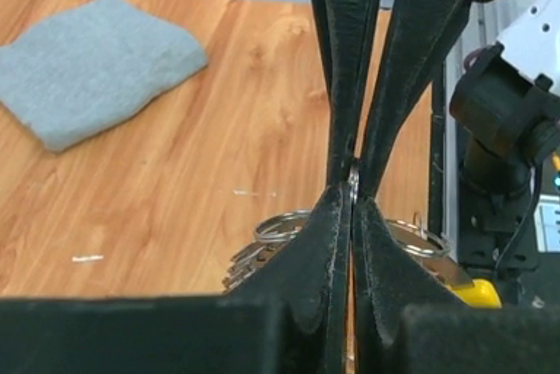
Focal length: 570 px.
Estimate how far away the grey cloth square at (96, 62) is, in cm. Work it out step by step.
Real size ≈ 18.8 cm
Endpoints: (9, 110), (168, 23)
Apparent size = √((168 − 9)² + (110 − 23)²) = 181 px
Distance from the camera = focal length × real size ÷ apparent size = 570 × 18.8 ÷ 181 = 59.2 cm
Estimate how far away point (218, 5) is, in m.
0.72
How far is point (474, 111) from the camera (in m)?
0.46
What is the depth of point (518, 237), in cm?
50.8
